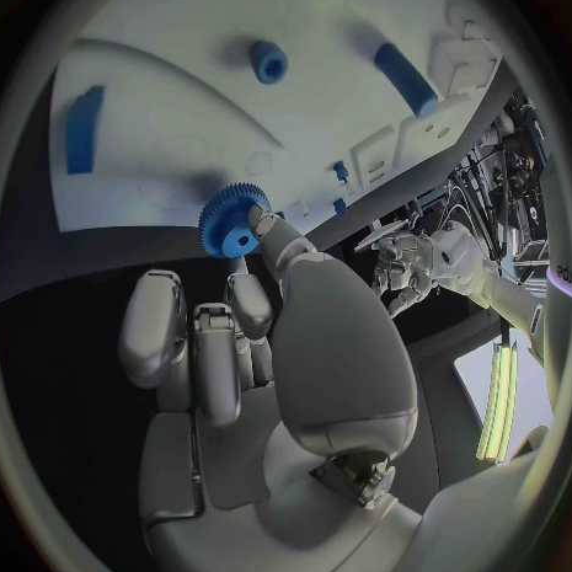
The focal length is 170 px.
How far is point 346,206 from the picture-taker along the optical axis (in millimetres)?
303

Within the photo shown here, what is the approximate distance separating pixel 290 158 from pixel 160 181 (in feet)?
0.347

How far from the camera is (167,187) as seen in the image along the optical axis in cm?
9.4

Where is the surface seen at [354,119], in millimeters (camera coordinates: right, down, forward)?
(58, -111, 106)

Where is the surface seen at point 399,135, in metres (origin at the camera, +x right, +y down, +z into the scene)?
(0.133, -0.140, 0.138)

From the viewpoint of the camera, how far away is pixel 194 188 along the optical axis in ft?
0.365

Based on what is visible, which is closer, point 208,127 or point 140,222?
point 208,127

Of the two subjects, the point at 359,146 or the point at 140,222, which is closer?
the point at 140,222

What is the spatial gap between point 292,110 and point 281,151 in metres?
0.041

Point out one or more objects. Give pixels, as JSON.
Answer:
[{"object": "small blue toothed plastic gear", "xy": [231, 223]}]

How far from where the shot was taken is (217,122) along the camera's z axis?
0.072 meters

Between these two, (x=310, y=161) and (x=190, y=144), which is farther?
(x=310, y=161)

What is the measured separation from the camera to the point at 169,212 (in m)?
0.118

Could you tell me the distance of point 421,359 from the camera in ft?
6.373

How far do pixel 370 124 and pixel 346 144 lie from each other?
3.0 centimetres

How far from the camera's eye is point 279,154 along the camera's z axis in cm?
12.1

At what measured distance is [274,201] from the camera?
18.7 cm
